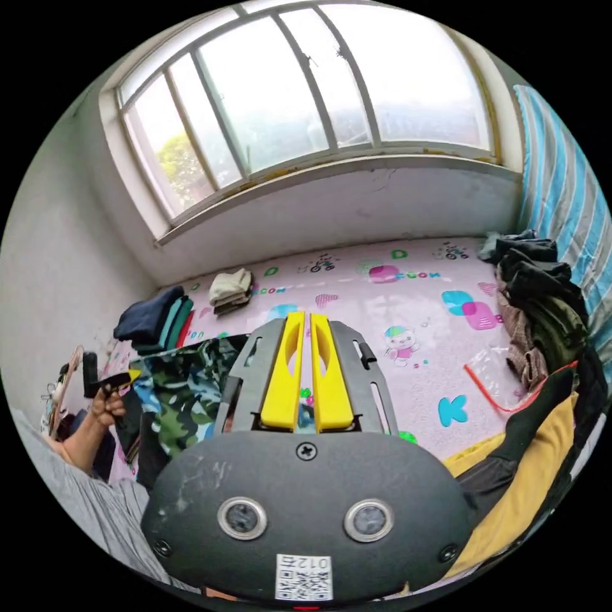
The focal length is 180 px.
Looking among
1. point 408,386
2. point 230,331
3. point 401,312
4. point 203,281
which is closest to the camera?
point 408,386

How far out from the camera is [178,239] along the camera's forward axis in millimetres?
1319

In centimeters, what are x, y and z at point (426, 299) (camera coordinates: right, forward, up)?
(54.6, 69.3, 5.1)

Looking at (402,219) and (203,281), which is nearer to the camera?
(402,219)

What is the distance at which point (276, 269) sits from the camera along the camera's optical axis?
1238mm

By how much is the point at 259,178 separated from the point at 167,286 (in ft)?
5.507

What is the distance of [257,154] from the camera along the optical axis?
3.200ft

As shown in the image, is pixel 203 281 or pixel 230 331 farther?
pixel 203 281

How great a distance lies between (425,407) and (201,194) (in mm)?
2009

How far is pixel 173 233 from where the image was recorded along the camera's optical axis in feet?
4.187

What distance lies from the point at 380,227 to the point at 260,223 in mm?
811

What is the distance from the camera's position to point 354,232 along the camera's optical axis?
108.9cm

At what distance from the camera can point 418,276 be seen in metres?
0.798

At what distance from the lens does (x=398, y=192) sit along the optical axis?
2.727 ft

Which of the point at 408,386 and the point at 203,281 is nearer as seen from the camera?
the point at 408,386

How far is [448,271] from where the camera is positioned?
75.2 cm

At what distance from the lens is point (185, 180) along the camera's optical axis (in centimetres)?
113.1

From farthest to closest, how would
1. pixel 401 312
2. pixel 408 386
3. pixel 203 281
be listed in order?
1. pixel 203 281
2. pixel 401 312
3. pixel 408 386

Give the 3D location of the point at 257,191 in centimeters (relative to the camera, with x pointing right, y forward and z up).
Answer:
(-29.5, 97.5, 76.2)

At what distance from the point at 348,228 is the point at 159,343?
53.91 inches

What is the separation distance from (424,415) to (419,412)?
20 mm

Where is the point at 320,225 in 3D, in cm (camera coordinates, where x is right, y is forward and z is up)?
(10.7, 110.2, 56.1)

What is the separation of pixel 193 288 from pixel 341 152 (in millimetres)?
1700
